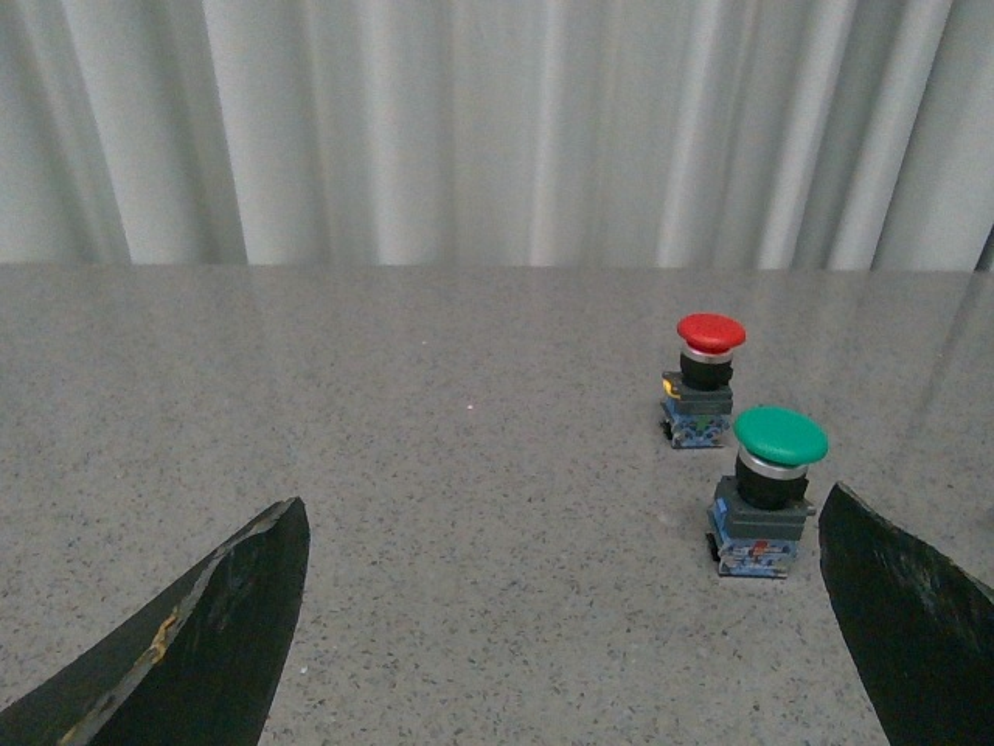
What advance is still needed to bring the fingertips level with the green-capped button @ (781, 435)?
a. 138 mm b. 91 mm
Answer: a
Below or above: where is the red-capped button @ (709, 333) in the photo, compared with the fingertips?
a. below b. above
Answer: b
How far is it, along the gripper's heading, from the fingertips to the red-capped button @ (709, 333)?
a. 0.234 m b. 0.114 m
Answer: a
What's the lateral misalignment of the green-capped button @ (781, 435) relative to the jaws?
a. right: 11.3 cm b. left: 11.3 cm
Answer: a
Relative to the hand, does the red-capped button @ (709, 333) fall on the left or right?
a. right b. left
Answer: a
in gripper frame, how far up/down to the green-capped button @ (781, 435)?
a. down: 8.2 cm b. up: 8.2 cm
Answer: a
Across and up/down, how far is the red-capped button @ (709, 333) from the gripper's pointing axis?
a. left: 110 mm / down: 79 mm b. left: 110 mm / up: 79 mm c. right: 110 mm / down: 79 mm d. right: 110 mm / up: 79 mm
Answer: c
